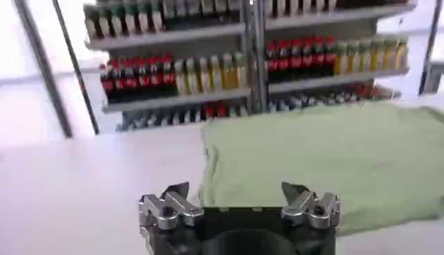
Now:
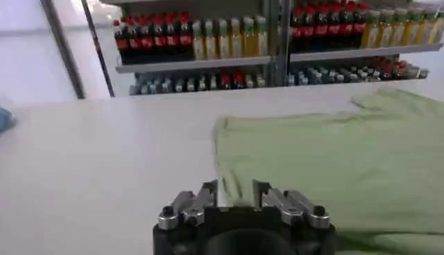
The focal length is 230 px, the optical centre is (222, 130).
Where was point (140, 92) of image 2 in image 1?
[126, 129]
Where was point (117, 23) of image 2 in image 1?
[103, 67]
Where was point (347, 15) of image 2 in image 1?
[318, 48]
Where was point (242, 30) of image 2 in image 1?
[222, 66]
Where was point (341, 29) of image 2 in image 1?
[314, 60]
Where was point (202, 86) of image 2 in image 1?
[187, 120]
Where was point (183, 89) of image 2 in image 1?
[169, 124]
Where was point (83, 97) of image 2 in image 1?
[70, 136]
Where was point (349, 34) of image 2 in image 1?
[321, 64]
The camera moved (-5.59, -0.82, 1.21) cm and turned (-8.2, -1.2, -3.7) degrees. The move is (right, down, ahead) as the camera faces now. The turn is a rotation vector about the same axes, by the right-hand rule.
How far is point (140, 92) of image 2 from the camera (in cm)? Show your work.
Same point in image 1: (126, 129)
Lens distortion: small
Corrected for the turn = (126, 129) rotated by (8.2, 1.2, 3.7) degrees = (132, 90)
Disparity in x = 132 - 140 = -8 px, too small to triangulate
Depth by eye ≈ 141.0 cm
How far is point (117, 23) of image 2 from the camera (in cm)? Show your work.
Same point in image 1: (103, 67)
Lens distortion: small
Corrected for the turn = (103, 67) rotated by (8.2, 1.2, 3.7) degrees = (108, 23)
Disparity in x = 108 - 117 = -9 px, too small to triangulate
Depth by eye ≈ 125.2 cm
